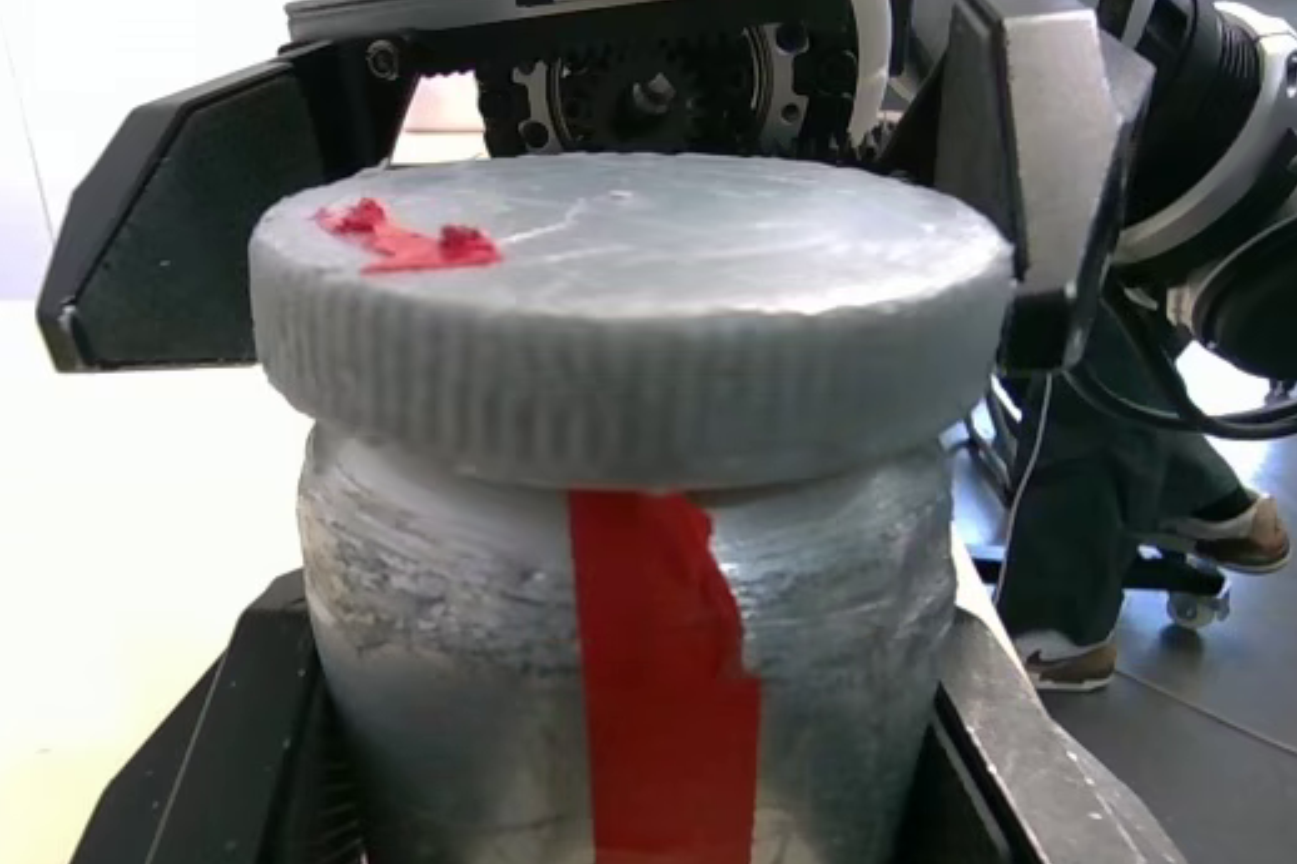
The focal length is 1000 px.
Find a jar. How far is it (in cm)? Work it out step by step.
Location: (629, 845)
Edge pixels: (319, 637), (942, 637)
Apparent size = 942 - 319 = 623 px
Physical size ≈ 4.2 cm
Depth = focal length · physical size / apparent size = 1000 · 4.2 / 623 = 6.7 cm
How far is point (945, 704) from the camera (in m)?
0.068
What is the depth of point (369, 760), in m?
0.069
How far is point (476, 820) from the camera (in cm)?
6.6
